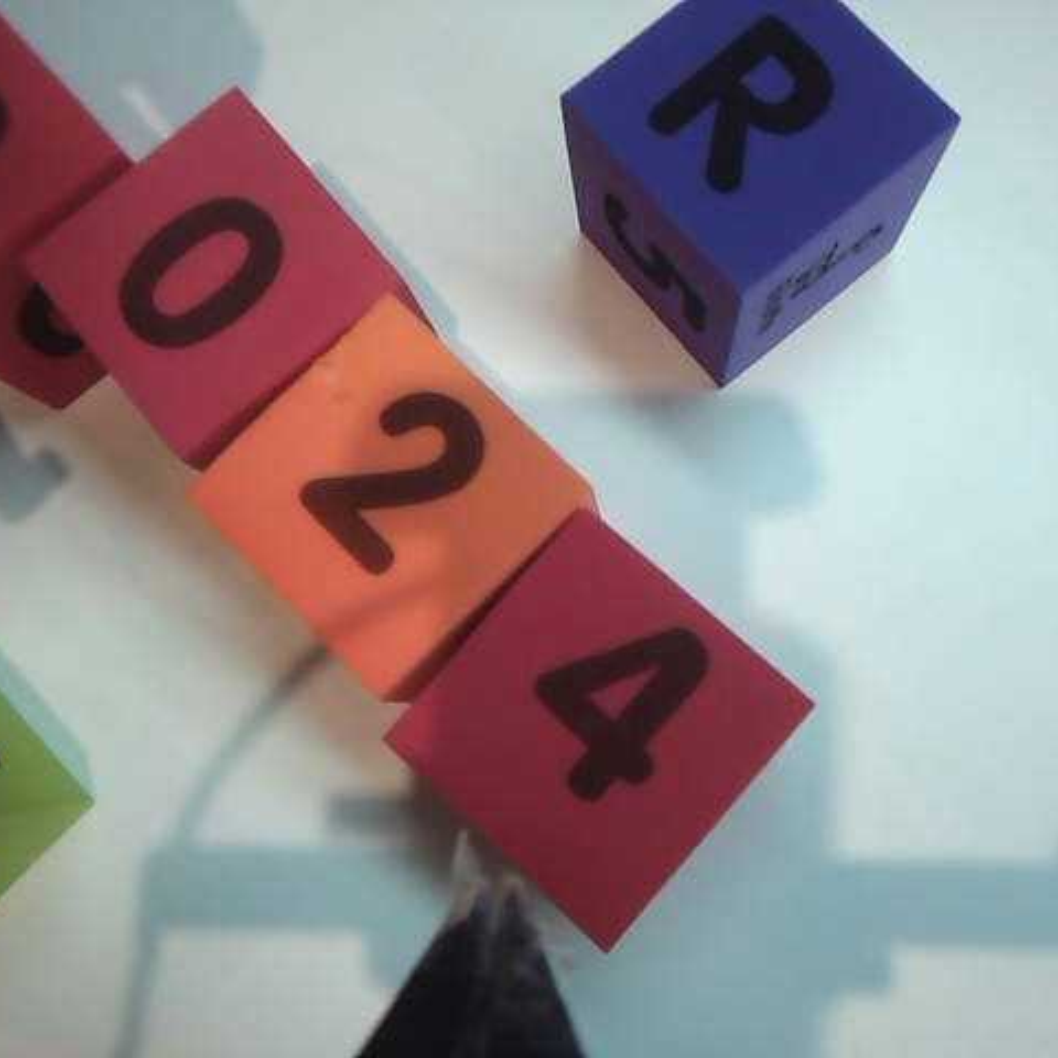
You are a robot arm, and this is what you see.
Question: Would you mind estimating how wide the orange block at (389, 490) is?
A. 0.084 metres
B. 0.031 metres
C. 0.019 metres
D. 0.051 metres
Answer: D

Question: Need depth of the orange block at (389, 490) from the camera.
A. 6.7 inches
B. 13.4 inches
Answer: A

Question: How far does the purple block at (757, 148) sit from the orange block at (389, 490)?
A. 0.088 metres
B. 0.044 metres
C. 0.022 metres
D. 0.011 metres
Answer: A

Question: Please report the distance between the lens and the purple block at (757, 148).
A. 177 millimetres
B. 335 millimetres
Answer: A

